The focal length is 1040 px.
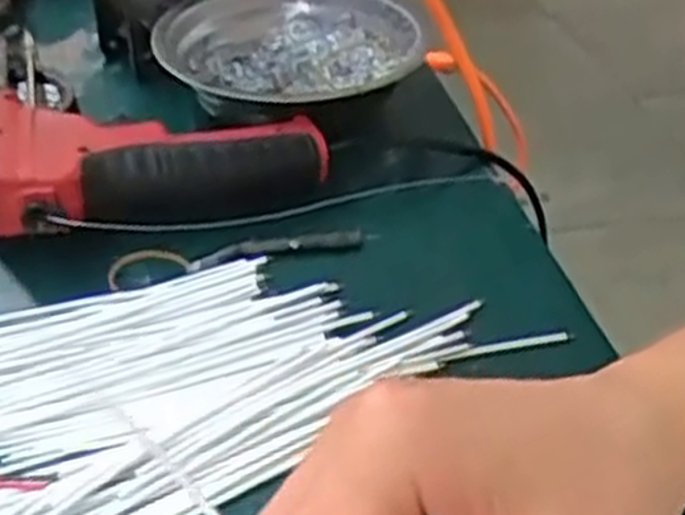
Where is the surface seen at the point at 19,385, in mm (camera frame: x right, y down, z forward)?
(-108, 42, 345)

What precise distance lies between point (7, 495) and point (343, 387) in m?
0.109

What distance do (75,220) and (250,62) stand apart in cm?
15.8

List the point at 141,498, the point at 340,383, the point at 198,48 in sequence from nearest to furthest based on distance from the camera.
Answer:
the point at 141,498, the point at 340,383, the point at 198,48

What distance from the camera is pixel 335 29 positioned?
0.526 m

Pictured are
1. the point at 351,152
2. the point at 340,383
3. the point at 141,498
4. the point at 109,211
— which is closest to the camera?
the point at 141,498

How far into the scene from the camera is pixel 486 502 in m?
0.214

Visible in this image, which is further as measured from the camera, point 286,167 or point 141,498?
point 286,167

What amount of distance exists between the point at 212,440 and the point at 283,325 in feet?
0.190

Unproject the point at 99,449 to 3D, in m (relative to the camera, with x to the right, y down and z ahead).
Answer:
(-0.076, 0.060, 0.325)

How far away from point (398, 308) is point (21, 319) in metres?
0.135

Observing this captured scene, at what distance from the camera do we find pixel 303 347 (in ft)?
1.188

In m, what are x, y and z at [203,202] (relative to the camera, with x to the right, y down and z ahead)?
(-0.054, -0.021, 0.401)

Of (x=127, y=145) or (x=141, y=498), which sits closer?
(x=141, y=498)

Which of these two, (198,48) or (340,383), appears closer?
(340,383)

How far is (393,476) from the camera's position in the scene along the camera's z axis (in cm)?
21.5

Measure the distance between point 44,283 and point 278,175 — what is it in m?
0.101

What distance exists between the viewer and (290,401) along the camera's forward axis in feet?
1.105

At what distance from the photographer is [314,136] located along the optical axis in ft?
1.402

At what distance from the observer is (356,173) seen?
0.440 metres

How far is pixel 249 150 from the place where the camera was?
16.38 inches

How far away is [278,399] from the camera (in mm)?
337

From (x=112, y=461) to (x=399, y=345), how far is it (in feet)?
0.344
